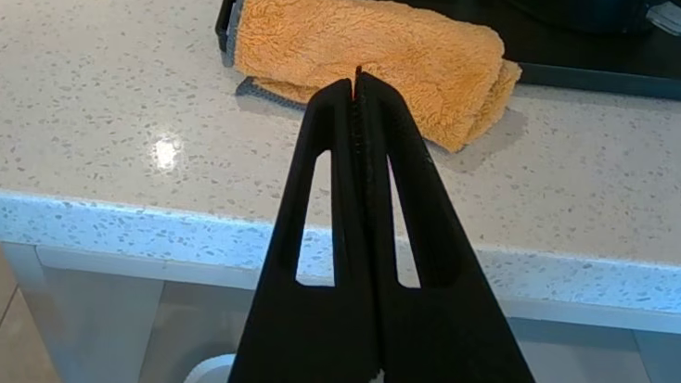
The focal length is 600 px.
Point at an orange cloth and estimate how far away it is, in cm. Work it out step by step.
Location: (314, 32)
Edge pixels: (240, 16), (507, 101)
Size in the image = √((507 − 240)² + (101 − 16)²) = 280 px
Actual size ≈ 15.2 cm
Depth = focal length × actual size / size in the image = 600 × 15.2 / 280 = 32.6 cm
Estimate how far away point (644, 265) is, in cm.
28.8
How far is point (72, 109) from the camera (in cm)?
32.2
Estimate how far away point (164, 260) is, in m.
0.299
